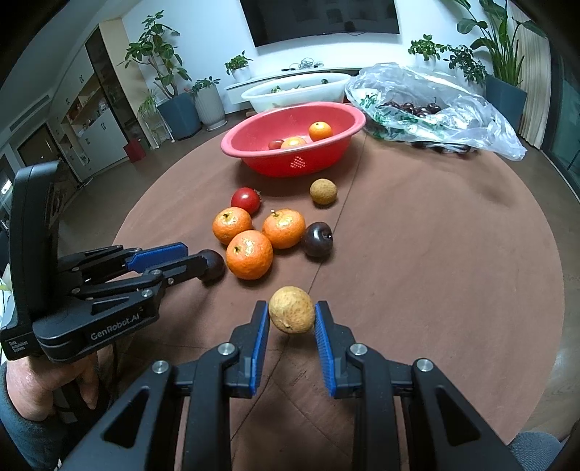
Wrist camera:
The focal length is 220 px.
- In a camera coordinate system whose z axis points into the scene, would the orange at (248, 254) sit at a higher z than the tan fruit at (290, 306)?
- yes
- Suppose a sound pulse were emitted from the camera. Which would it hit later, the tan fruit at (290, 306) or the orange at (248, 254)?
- the orange
